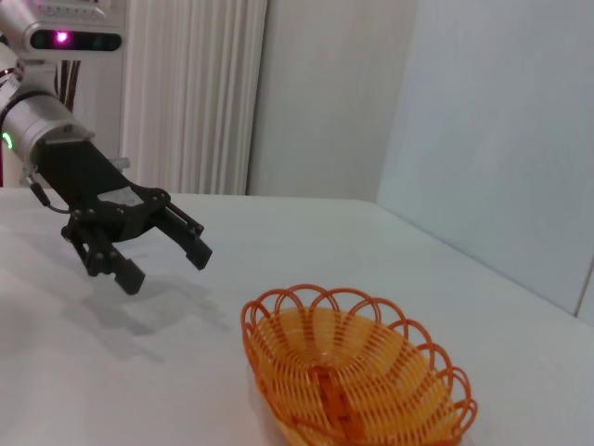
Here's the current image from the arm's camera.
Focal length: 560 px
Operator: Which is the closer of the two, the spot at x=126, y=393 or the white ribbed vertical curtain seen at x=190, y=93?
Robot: spot at x=126, y=393
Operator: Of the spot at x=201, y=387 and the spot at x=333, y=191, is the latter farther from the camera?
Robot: yes
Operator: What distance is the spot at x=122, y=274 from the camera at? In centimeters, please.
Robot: 43.8
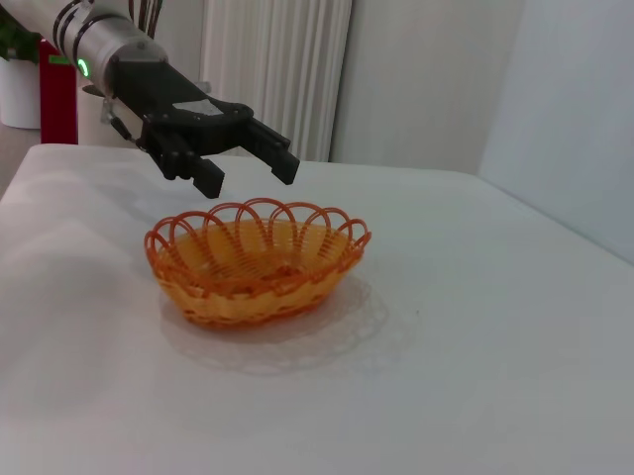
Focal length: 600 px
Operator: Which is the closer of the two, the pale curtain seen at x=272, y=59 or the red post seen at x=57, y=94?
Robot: pale curtain
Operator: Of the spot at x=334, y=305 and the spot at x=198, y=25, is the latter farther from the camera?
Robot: yes
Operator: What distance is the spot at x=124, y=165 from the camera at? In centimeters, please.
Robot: 67.2
